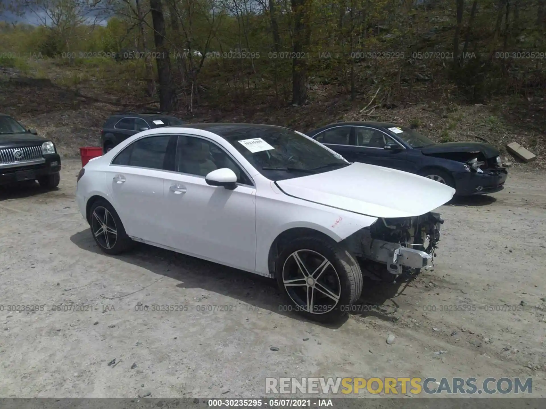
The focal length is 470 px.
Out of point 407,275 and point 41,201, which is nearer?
point 407,275

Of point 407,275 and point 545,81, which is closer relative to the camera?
point 407,275

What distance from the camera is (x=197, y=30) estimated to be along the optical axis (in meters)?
21.6

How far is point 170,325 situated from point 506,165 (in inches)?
440

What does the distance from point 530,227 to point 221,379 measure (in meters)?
5.79

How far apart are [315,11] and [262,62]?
5658 mm

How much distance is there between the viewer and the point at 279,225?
436cm

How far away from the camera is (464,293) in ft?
16.3

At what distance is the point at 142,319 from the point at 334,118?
13948mm

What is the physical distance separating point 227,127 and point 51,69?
95.3 feet

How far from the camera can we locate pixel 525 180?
447 inches

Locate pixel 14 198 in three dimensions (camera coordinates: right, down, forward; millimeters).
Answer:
(-5366, -115, 9852)

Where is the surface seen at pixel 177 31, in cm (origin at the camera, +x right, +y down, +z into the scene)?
(-432, -783, 2144)

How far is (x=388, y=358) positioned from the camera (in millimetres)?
3812

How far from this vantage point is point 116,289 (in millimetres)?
5184

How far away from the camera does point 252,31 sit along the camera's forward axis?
20.6 m

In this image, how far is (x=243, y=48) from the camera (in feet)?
70.9

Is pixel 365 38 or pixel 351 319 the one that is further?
pixel 365 38

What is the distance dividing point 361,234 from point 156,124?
1091cm

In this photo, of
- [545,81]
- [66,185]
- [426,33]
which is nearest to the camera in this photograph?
[66,185]

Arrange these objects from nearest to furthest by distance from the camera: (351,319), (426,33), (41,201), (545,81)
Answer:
(351,319) < (41,201) < (545,81) < (426,33)

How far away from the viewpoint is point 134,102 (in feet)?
82.8

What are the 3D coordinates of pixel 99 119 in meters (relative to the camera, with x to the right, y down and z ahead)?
(-7.78, -3.80, 21.25)
